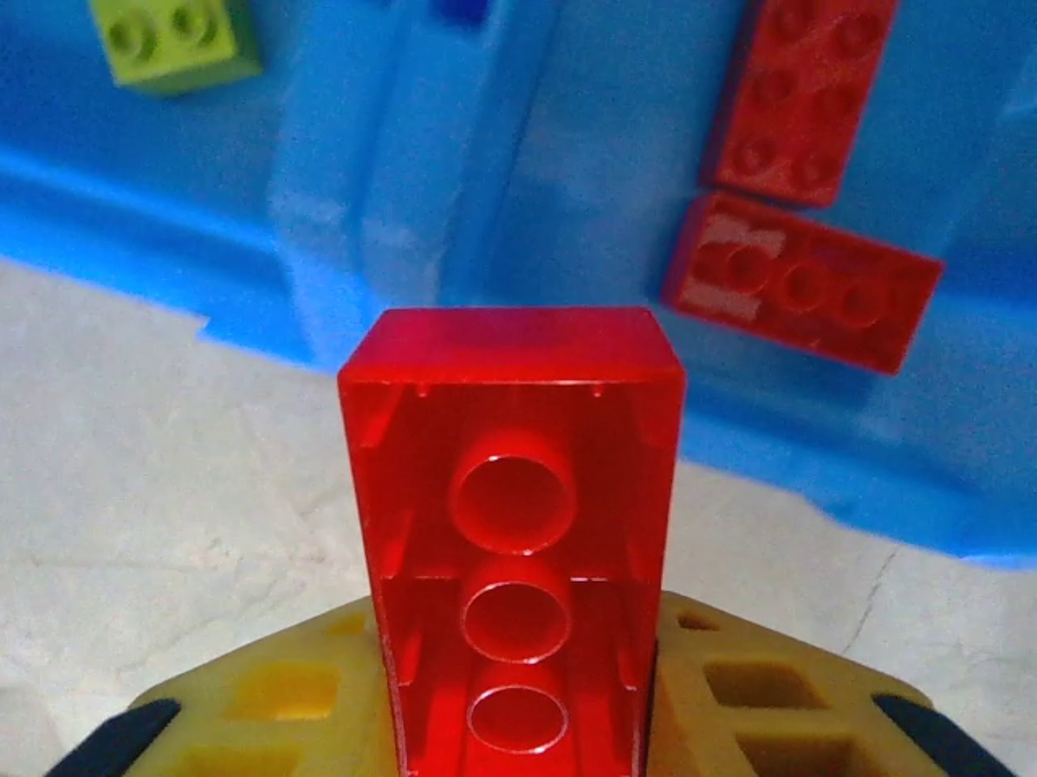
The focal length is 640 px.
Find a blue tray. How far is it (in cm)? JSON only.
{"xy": [426, 152], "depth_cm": 8.0}
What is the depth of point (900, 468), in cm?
15.2
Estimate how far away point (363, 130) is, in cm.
7.7
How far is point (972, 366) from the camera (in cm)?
15.6
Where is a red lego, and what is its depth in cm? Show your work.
Pixel: (512, 433)
Opposite edges: (365, 543), (663, 543)
Size in the image = 663 − 365 = 298 px
Actual size ≈ 3.2 cm
Distance from the camera = focal length × actual size / size in the image = 640 × 3.2 / 298 = 6.9 cm
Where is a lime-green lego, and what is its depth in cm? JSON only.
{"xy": [167, 47], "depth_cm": 15.7}
